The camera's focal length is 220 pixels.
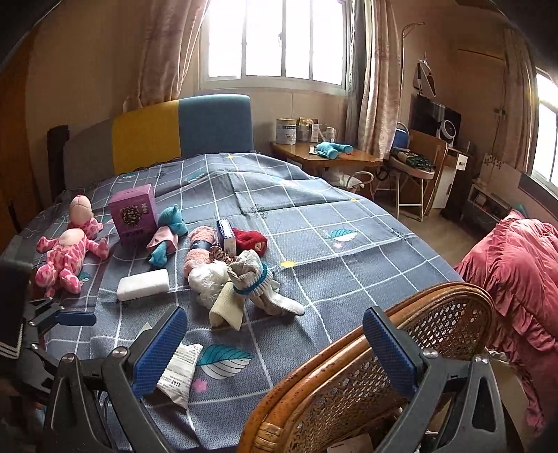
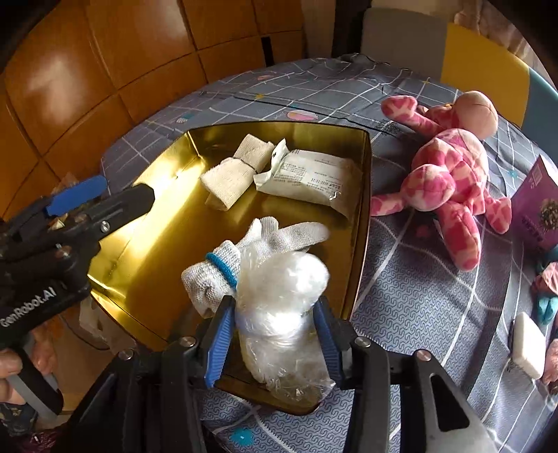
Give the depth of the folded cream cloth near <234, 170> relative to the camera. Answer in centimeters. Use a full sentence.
Measured from the camera, the folded cream cloth near <234, 170> is 23.2 cm away.
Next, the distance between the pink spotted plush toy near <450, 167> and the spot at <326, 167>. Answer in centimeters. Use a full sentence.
distance from the pink spotted plush toy near <450, 167> to the spot at <326, 167> is roughly 13.2 cm
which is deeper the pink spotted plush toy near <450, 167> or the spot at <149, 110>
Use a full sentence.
For the pink spotted plush toy near <450, 167> versus the spot at <149, 110>, the deeper object is the spot at <149, 110>.
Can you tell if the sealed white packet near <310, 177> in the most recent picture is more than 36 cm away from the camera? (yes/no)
no
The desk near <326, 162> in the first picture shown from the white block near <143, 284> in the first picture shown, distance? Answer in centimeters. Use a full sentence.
The direct distance between the desk near <326, 162> in the first picture shown and the white block near <143, 284> in the first picture shown works out to 91.3 cm.
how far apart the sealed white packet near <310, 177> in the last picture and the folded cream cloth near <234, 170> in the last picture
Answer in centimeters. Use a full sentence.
The straight-line distance between the sealed white packet near <310, 177> in the last picture and the folded cream cloth near <234, 170> in the last picture is 8.8 cm.
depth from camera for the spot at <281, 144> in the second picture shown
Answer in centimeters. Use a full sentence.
The camera depth at the spot at <281, 144> in the second picture shown is 24.3 cm.
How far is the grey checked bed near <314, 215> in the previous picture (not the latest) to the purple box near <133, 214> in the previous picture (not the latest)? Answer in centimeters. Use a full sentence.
The Euclidean distance from the grey checked bed near <314, 215> in the previous picture (not the latest) to the purple box near <133, 214> in the previous picture (not the latest) measures 43.8 cm.
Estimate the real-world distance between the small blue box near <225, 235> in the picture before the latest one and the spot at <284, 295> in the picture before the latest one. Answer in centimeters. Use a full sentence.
The distance of the small blue box near <225, 235> in the picture before the latest one from the spot at <284, 295> in the picture before the latest one is about 15.1 cm.
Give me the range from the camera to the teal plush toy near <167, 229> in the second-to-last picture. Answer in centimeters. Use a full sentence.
By my estimate, the teal plush toy near <167, 229> in the second-to-last picture is 40.9 cm from the camera.
